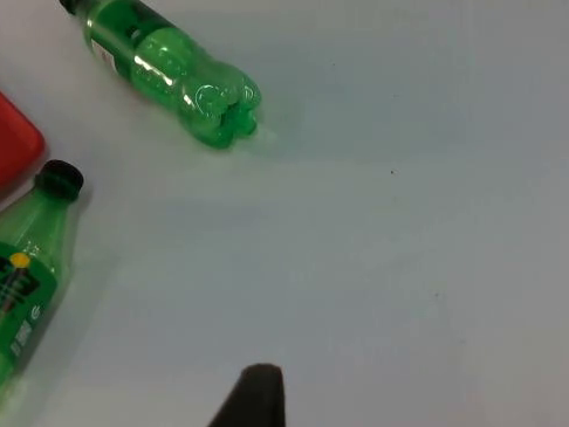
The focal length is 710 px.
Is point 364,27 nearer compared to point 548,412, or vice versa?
point 548,412

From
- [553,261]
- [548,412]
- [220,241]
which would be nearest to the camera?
[548,412]

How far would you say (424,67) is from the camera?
23.79 inches

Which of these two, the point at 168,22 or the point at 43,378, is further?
the point at 168,22

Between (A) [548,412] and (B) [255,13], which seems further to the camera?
(B) [255,13]

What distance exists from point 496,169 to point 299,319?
0.192 meters

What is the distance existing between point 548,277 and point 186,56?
30.8 cm

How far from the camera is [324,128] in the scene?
22.28 inches

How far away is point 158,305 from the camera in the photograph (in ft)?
1.537

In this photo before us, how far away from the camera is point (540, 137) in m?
0.540

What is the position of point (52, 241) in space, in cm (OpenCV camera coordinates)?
(-15.1, 1.8, 47.5)

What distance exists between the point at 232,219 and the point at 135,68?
14.9 centimetres

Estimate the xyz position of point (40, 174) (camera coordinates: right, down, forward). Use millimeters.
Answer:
(-169, -27, 506)

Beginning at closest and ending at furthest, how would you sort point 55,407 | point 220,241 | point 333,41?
point 55,407 < point 220,241 < point 333,41

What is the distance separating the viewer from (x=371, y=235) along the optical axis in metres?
0.492

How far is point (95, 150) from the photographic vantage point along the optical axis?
569 millimetres

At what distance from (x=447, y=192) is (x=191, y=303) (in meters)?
0.198

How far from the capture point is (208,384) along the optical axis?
1.407ft

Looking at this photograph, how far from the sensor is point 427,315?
1.466 ft

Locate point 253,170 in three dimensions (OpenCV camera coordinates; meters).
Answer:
(-0.024, -0.033, 0.542)

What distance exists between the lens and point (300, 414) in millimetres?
411

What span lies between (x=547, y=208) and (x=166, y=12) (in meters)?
0.397

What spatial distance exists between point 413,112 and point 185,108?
0.180 m
